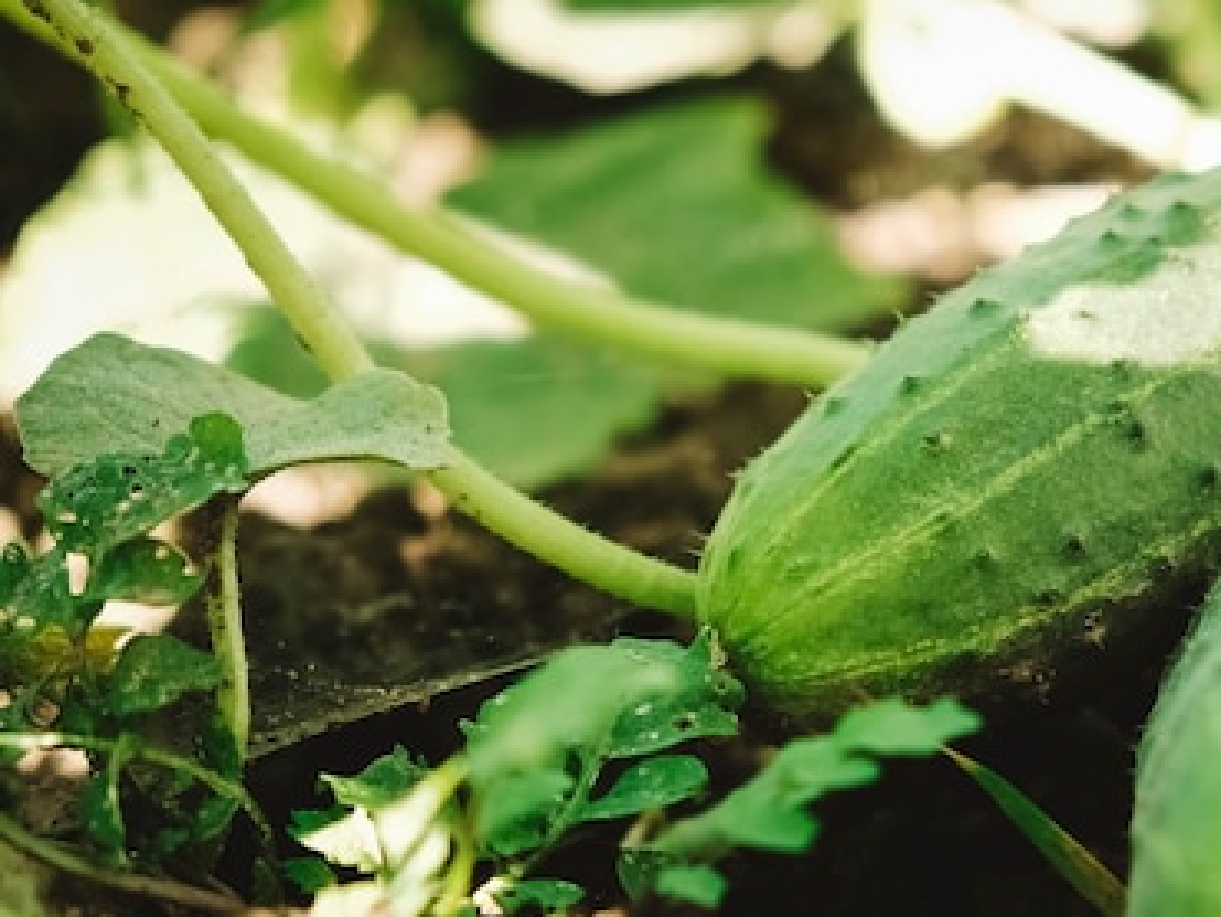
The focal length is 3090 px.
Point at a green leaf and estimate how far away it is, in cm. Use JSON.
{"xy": [679, 213], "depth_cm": 56.7}
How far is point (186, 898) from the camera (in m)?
0.342
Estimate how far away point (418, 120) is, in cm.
60.8
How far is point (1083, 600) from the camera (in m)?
0.368
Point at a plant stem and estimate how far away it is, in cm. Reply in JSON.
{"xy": [564, 541], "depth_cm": 39.0}
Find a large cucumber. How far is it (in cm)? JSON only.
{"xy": [1080, 438], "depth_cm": 37.0}
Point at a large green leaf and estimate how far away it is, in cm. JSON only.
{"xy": [193, 388], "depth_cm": 37.5}
